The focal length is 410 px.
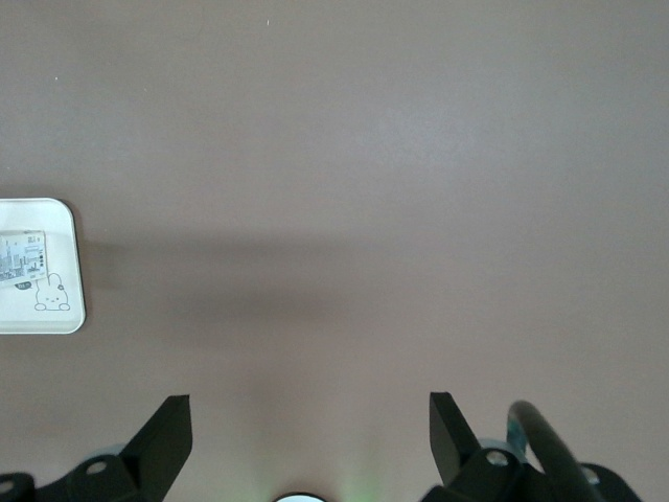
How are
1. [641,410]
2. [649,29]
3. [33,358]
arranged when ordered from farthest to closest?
[33,358] → [641,410] → [649,29]

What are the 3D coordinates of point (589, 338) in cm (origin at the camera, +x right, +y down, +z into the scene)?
(39.0, 13.3, 62.1)

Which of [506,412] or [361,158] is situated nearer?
[361,158]

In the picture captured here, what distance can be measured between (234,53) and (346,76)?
164 millimetres

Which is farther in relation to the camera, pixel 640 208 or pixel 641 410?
pixel 641 410

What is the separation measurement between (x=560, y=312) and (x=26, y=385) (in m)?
0.891

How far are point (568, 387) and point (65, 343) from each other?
82.6 cm

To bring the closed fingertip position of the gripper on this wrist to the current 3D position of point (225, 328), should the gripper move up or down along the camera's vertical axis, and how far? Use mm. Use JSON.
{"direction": "down", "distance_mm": 63}

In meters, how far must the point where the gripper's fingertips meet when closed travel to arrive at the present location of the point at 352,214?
0.460

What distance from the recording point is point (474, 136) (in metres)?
0.577

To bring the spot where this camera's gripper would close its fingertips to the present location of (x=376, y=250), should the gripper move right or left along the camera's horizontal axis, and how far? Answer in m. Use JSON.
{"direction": "right", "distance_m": 0.071}

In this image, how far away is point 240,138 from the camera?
1.954 feet

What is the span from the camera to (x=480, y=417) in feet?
2.149

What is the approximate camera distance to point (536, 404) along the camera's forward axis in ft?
2.117

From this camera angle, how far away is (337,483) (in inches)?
27.25

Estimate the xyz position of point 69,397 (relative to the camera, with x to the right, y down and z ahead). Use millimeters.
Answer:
(-461, 250, 690)

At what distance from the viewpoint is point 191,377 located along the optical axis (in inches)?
26.38

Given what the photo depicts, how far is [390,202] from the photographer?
0.601m

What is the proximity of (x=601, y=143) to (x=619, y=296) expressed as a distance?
230mm

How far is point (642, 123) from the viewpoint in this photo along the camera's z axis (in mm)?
561

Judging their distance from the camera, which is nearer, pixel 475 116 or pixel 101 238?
pixel 475 116

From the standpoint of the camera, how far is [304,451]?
0.684 m

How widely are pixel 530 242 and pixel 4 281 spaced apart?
2.727 ft

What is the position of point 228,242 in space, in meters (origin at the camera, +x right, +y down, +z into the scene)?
(-0.168, -0.016, 0.625)

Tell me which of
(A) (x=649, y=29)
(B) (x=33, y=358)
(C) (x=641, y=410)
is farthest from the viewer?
(B) (x=33, y=358)

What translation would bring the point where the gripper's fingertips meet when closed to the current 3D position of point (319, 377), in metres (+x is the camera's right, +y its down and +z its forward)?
(-0.018, 0.142, 0.493)
